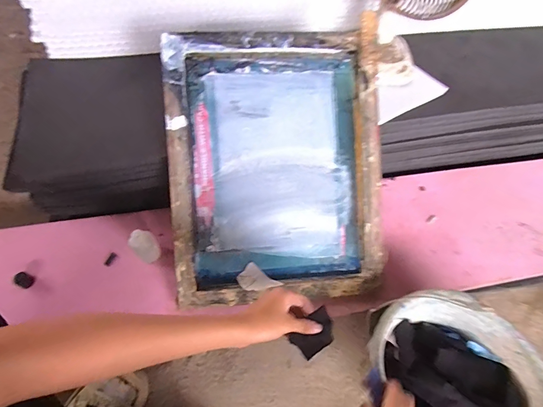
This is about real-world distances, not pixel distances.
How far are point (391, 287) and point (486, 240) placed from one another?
10.20 inches

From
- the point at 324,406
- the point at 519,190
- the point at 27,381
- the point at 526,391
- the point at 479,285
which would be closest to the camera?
the point at 27,381

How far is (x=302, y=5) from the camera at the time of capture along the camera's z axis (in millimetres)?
737

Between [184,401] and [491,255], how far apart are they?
0.653m

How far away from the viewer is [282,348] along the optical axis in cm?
61.8

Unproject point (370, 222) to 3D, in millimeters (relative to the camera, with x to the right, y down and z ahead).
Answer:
(174, 33, 598)

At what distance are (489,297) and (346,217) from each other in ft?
1.200

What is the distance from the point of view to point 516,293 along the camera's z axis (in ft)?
2.315

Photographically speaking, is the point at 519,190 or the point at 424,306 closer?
the point at 424,306

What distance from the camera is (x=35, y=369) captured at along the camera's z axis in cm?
24.9

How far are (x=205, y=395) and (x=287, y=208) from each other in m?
0.351

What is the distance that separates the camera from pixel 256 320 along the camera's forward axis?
37.8 centimetres

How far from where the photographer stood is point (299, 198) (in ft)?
2.035

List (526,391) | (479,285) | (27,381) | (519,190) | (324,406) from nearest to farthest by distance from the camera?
(27,381) → (526,391) → (324,406) → (479,285) → (519,190)

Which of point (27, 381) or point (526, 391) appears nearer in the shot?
point (27, 381)

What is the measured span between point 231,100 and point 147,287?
37.5 cm

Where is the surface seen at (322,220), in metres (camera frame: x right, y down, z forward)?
(0.094, 0.031, 0.627)

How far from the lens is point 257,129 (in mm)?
602

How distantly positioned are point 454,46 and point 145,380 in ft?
3.242

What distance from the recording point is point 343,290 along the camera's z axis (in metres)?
0.597

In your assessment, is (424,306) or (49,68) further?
(49,68)

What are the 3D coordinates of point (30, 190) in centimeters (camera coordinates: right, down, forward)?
(-40.5, -2.1, 57.1)

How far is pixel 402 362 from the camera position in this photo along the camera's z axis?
0.529 meters
